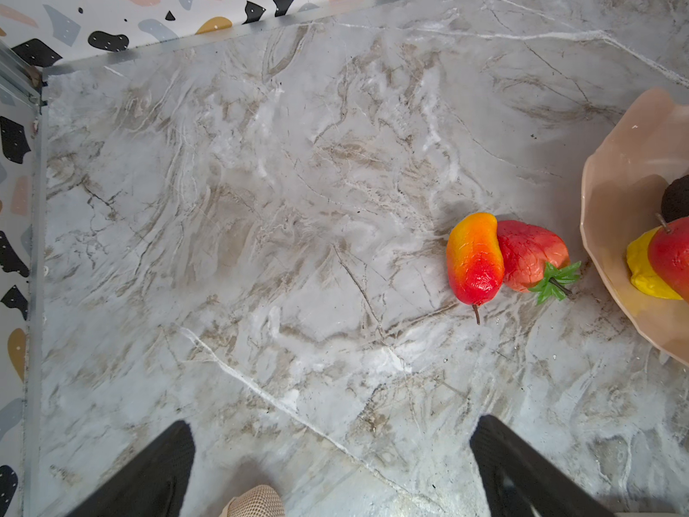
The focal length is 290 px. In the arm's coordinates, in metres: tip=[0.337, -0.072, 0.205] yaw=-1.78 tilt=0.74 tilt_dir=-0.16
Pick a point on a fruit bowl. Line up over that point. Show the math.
Fruit bowl: pixel (669, 141)
Going straight down, the gripper lands at: (343, 378)
Offset right in the picture: about 0.311 m
Offset up in the picture: about 0.201 m
Picture right, in the arm's axes = (cos(yaw), sin(yaw)) = (cos(-1.78), sin(-1.78)) = (-0.208, -0.978)
Picture up, in the arm's axes = (-sin(yaw), cos(yaw)) = (0.978, -0.208)
Move = offset right * picture right + offset up * picture up = 0.311 * (-0.208, -0.978) + 0.201 * (0.978, -0.208) = (0.132, -0.346) m
Target = tip + move = (0.337, -0.072) + (0.132, -0.346) = (0.469, -0.418) m
Distance to move = sqrt(0.132^2 + (-0.346)^2) = 0.370 m
Already lined up (within 0.02 m)? 0.370 >= 0.02, so no
